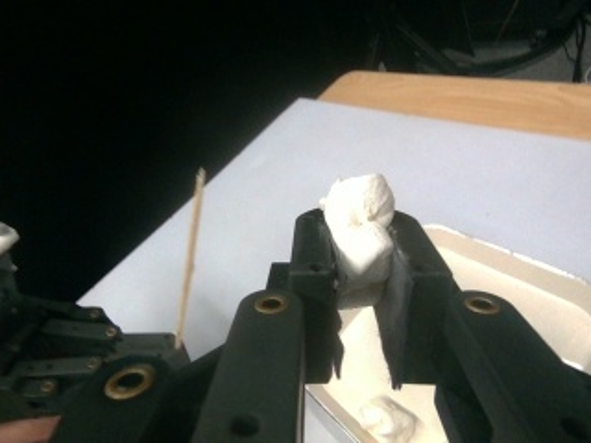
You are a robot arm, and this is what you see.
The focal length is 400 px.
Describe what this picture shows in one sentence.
A black gripper pinches a soft white lump above a pale tray on a light-coloured table, while a second gripper at the left holds a thin wooden stick.

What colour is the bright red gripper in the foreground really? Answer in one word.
Black

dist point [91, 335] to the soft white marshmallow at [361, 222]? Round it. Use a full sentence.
A string stretched from point [91, 335] to the soft white marshmallow at [361, 222] would measure 21 centimeters.

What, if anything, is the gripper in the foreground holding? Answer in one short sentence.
It is holding a soft-looking white lump between its jaws.

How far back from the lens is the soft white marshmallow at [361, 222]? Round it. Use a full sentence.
The distance from the camera to the soft white marshmallow at [361, 222] is 10 centimeters.

